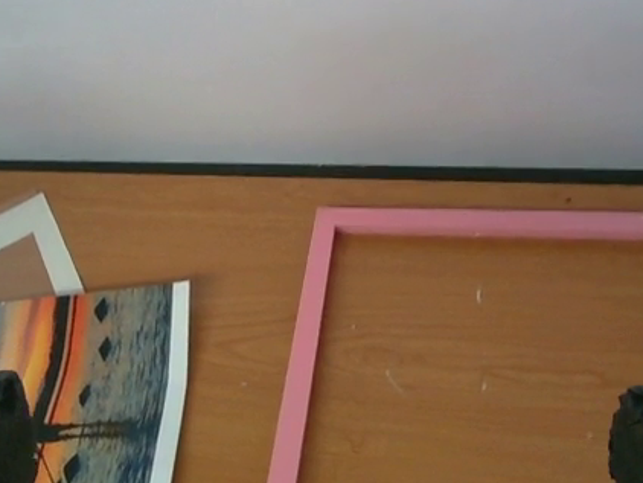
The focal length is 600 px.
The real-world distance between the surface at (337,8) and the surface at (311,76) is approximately 77 mm.
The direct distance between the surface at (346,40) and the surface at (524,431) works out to 343 mm.
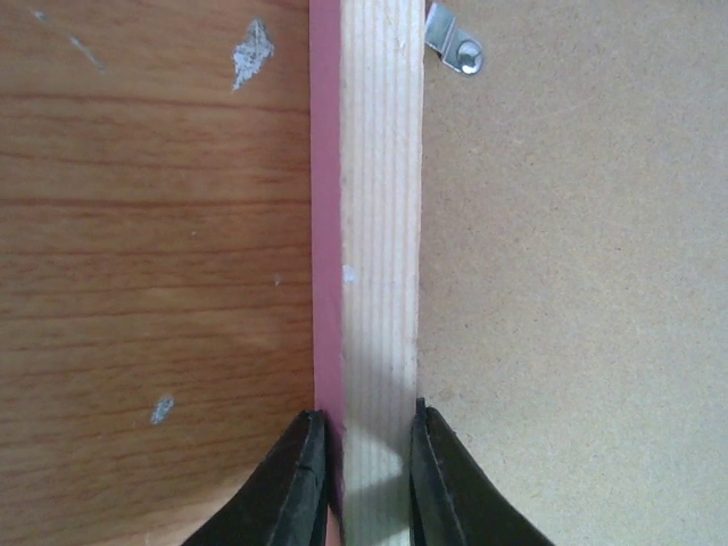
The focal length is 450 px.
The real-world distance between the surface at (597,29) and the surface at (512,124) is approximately 33 mm.
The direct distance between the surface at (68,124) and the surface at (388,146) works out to 55 mm.
